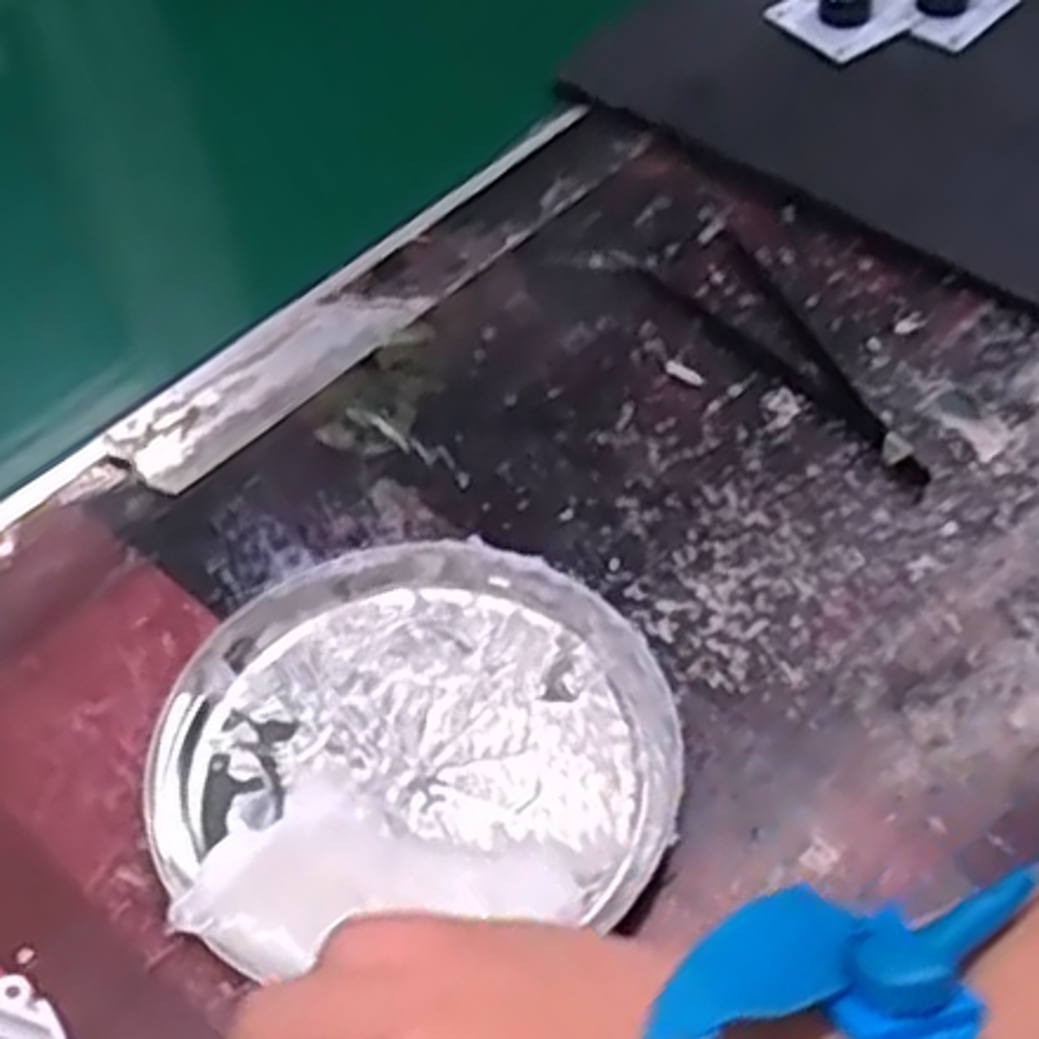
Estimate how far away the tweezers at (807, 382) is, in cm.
43.7
